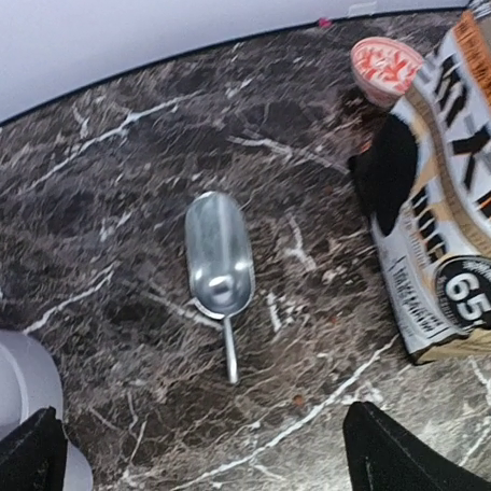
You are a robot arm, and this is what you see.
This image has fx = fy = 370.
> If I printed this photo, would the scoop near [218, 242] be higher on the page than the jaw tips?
Yes.
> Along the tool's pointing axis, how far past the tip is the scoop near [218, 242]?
That'd be 24.0 cm.
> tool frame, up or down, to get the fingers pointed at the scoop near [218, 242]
It's down in the gripper's frame.
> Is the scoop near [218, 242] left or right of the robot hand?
From what I can see, right.
